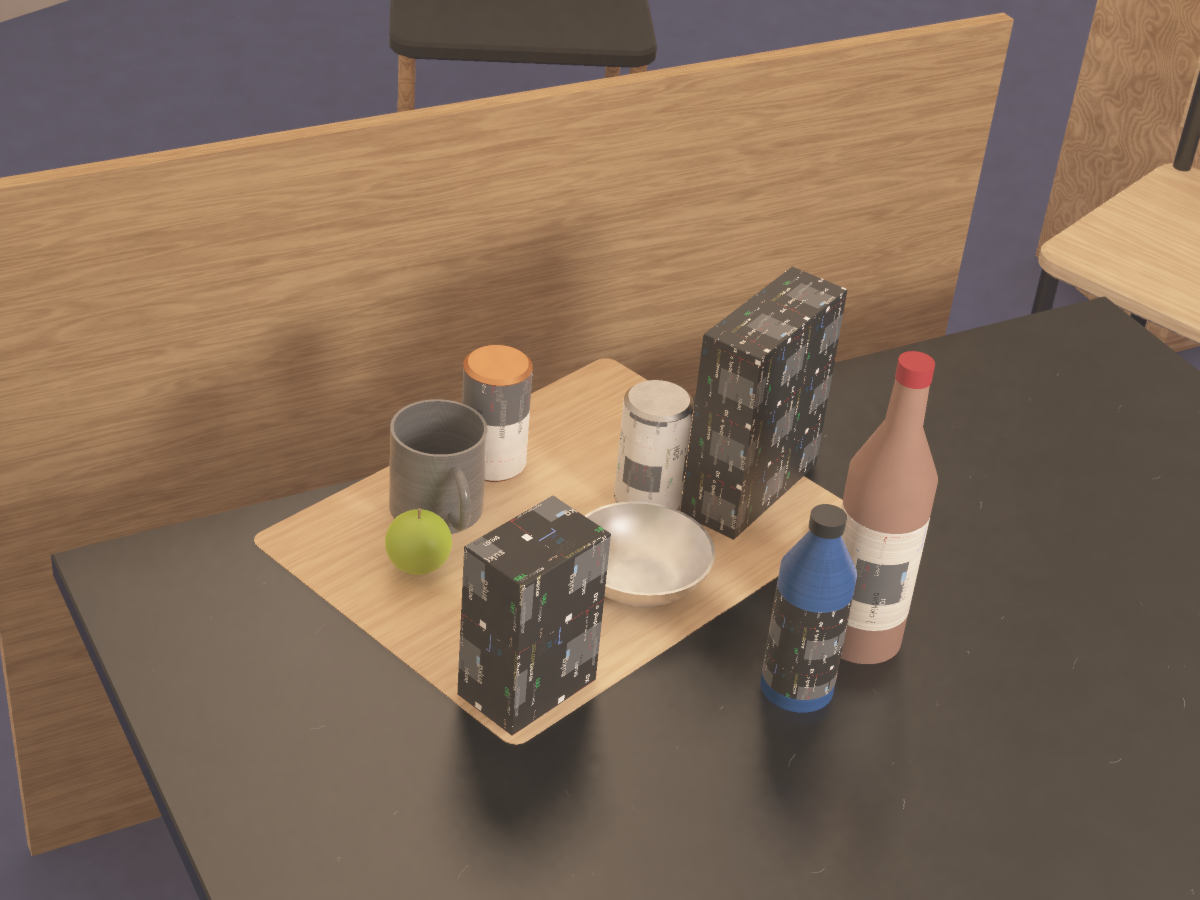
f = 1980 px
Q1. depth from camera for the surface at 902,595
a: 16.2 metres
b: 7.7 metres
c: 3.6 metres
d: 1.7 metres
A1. d

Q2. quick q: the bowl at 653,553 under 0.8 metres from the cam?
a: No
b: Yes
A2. a

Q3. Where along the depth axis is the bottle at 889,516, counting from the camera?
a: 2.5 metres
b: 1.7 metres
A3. b

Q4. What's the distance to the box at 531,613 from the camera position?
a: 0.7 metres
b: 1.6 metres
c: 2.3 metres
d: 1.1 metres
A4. b

